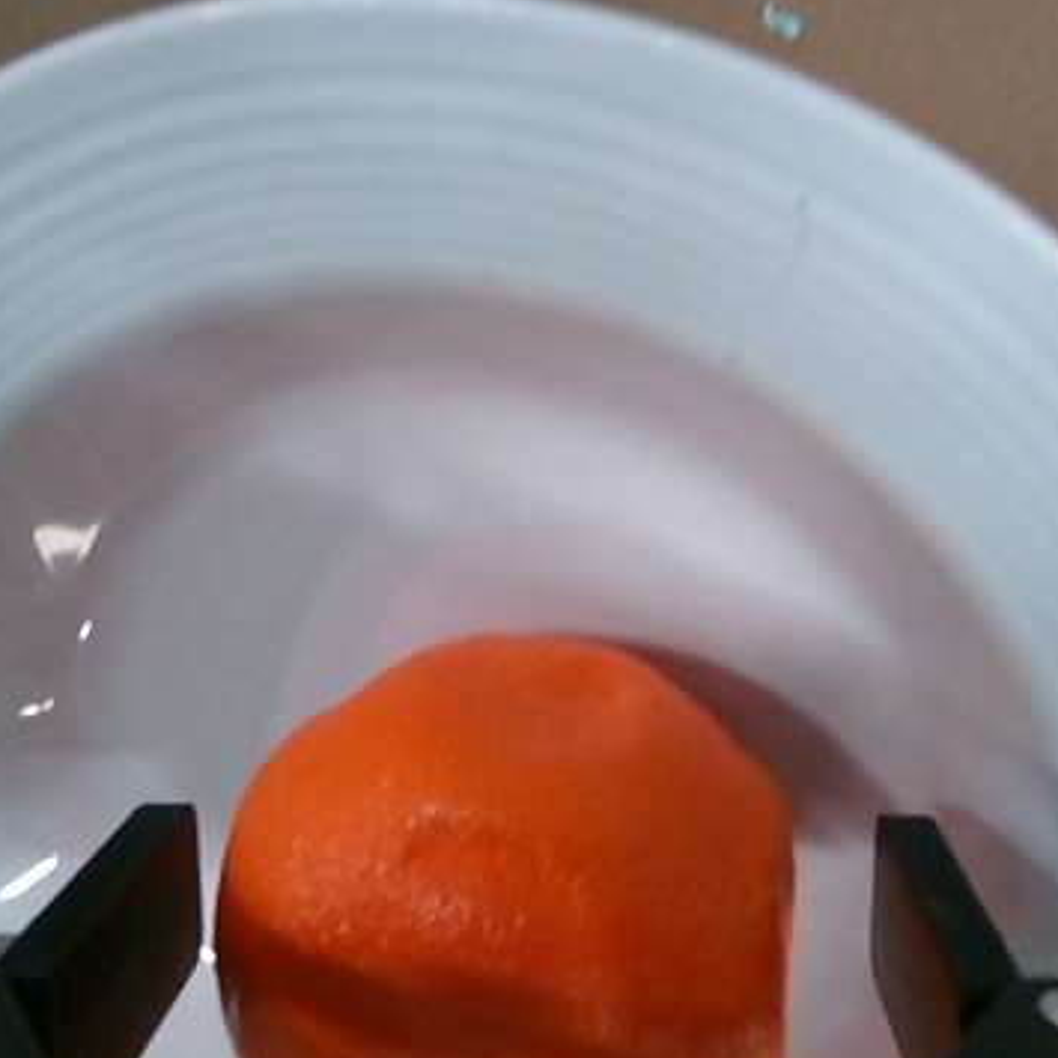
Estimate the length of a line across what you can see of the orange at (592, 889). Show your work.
Physical size ≈ 6.3 cm
Endpoints: (222, 889), (794, 889)
Apparent size = 794 - 222 = 572 px
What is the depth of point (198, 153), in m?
0.12
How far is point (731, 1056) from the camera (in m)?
0.12
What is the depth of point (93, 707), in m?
0.17
